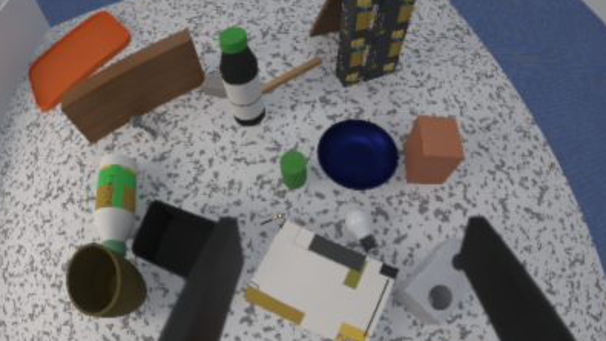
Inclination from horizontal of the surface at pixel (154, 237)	89 deg
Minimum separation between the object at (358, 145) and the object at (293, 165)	15 mm
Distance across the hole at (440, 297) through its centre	25 mm
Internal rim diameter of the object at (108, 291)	66 mm
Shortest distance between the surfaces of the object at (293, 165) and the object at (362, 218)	63 mm
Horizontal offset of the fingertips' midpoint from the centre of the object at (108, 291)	224 mm
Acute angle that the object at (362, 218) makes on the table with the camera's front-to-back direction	18 deg
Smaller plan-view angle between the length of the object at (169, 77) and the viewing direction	61 deg
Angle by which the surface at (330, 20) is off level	61 deg
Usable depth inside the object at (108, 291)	67 mm
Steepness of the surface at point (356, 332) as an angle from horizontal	0 deg
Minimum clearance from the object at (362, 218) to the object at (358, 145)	19 mm
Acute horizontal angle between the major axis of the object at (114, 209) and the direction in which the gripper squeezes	76 deg
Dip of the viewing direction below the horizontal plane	63 deg
